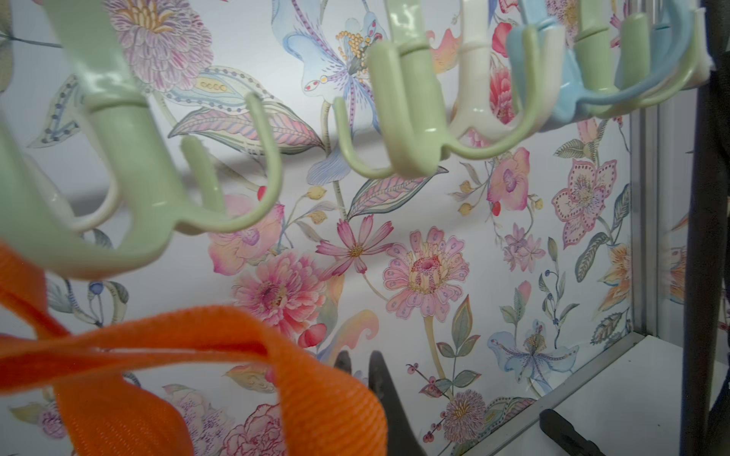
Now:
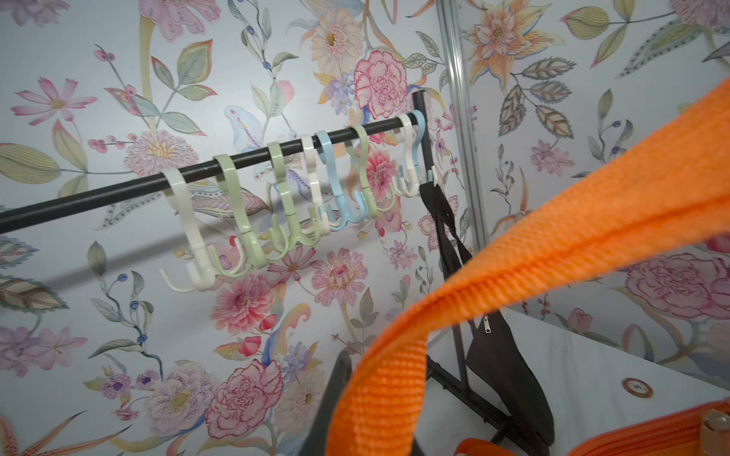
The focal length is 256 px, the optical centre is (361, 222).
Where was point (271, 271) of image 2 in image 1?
[322, 252]
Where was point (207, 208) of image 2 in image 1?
[222, 133]
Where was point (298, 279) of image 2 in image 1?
[363, 271]
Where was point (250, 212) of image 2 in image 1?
[293, 149]
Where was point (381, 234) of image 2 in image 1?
[495, 211]
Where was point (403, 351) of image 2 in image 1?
moved
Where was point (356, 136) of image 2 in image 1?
out of view
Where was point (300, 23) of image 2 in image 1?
out of view
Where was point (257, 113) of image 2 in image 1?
out of view
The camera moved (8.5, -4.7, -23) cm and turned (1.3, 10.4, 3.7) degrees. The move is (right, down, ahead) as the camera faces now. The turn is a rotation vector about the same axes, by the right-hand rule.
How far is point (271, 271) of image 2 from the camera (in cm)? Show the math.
Match in image 1: (322, 252)
Lens distortion: small
With the camera's turn undone = (322, 252) rotated by (-1.3, -10.4, -3.7) degrees = (275, 264)
Shift in y = 264 - 271 = -7 px, too small to triangulate
Depth: about 53.7 cm
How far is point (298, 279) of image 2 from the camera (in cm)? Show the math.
Match in image 1: (363, 271)
Lens distortion: small
With the camera's turn undone = (363, 271) rotated by (-1.3, -10.4, -3.7) degrees = (319, 279)
Shift in x = 319 - 298 = 21 px
Pixels from centre = 319 - 361 = -42 px
Depth = (focal length * move right - pixels from centre * move ahead) / shift = (256 * 8.5 - (-42) * (-23)) / 21 = (2176 - 966) / 21 = 1210 / 21 = 57.6 cm
